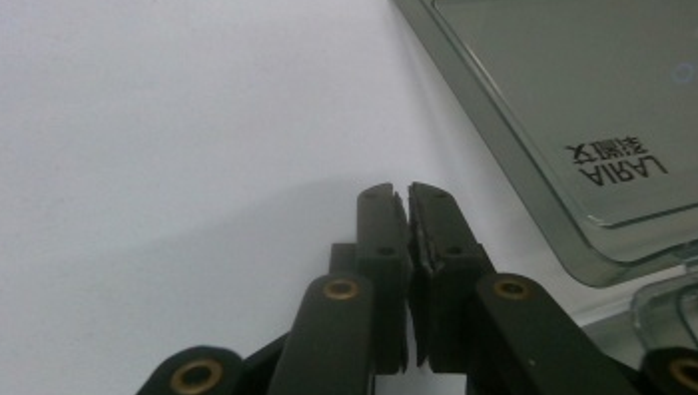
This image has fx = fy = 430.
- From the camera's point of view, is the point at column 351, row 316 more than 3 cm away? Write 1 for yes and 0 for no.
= 1
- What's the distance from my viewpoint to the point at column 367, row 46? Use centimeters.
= 15.2
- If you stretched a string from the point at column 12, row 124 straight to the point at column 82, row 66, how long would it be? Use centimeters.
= 2.6
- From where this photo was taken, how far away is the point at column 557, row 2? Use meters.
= 0.172
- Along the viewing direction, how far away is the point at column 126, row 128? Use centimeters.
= 12.6
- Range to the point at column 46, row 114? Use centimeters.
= 12.5
